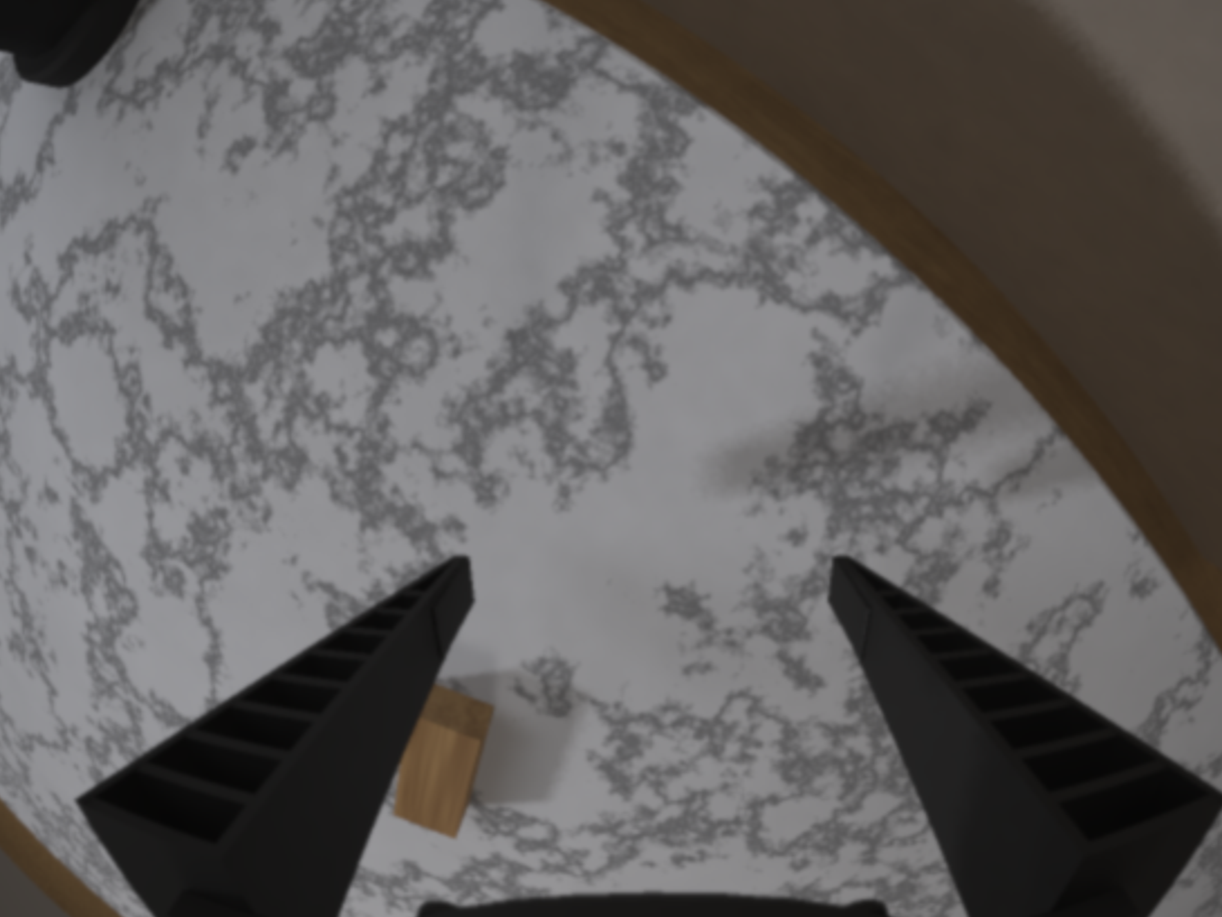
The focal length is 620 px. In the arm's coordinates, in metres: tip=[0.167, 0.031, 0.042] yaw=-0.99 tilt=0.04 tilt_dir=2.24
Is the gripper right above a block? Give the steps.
Block: at (442, 761)
Where the gripper would land: (655, 531)
Error right in the image ≈ -0.075 m
Error up in the image ≈ -0.083 m
Image right, in the arm's axes = (cos(yaw), sin(yaw)) = (cos(-0.99), sin(-0.99)) = (0.549, -0.836)
Image up, in the arm's axes = (-sin(yaw), cos(yaw)) = (0.836, 0.549)
Move = error right · image right + error up · image up = -0.075 · (0.549, -0.836) + (-0.083) · (0.836, 0.549) = (-0.111, 0.017) m
Goal = tip + move = (0.167, 0.031) + (-0.111, 0.017) = (0.056, 0.048) m
Distance to move = √((-0.111)² + 0.017²) = 0.112 m
Lined up (within 0.02 m)? 0.112 ≥ 0.02, so no
